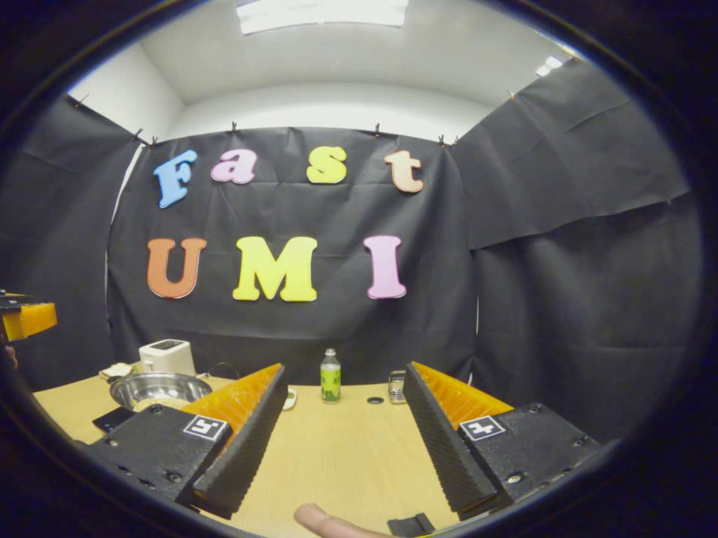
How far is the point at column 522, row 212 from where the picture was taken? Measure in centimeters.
73.6
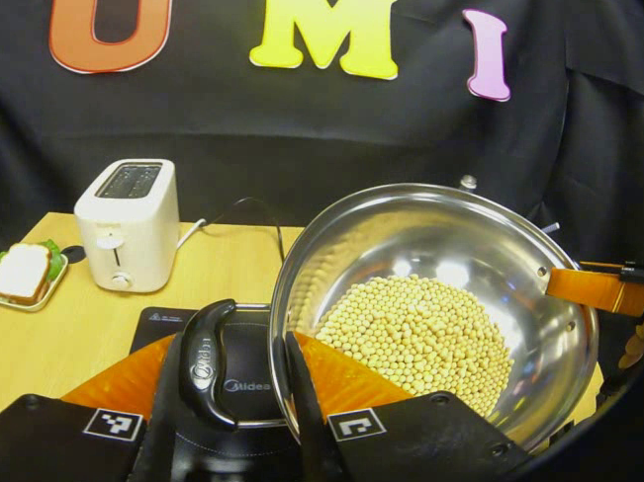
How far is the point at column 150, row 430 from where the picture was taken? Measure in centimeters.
6.4
